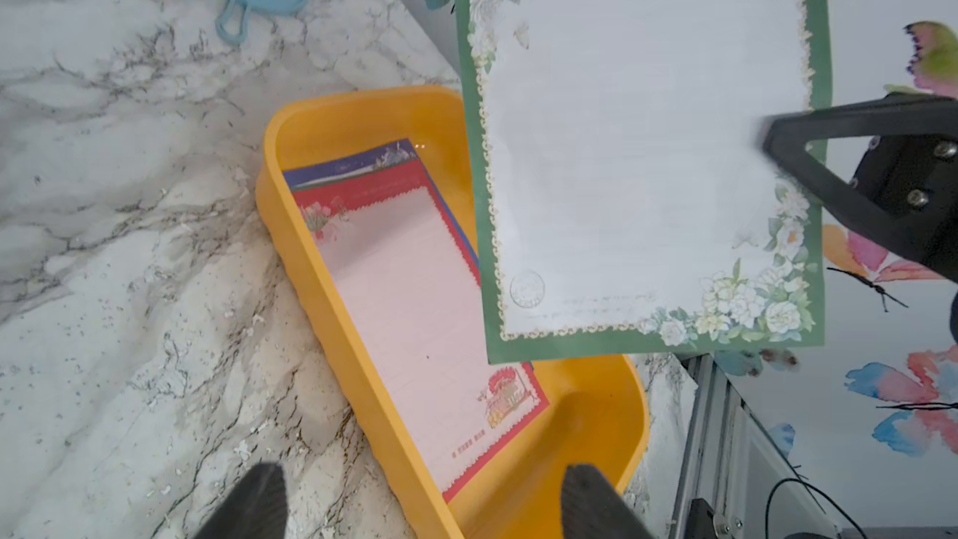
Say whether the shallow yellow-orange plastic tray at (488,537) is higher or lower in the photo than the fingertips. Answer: lower
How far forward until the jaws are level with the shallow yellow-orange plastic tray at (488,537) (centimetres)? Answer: 15.3 cm
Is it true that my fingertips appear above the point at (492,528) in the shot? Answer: yes
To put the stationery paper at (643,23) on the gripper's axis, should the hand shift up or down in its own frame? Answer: up
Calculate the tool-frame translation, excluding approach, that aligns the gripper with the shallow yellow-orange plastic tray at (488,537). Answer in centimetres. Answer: right: 5.0 cm and down: 27.5 cm
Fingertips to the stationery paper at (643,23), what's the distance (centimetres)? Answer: 20.7 cm
